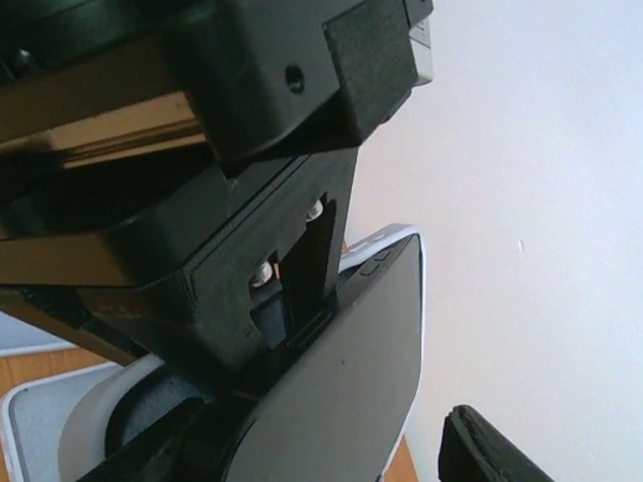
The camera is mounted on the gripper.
The camera is separated from point 426,475 by fifty-five centimetres.
By my estimate, point 472,124 is fifty-one centimetres from the camera.
Looking at point 548,4 and point 275,195, the one further back is point 548,4.
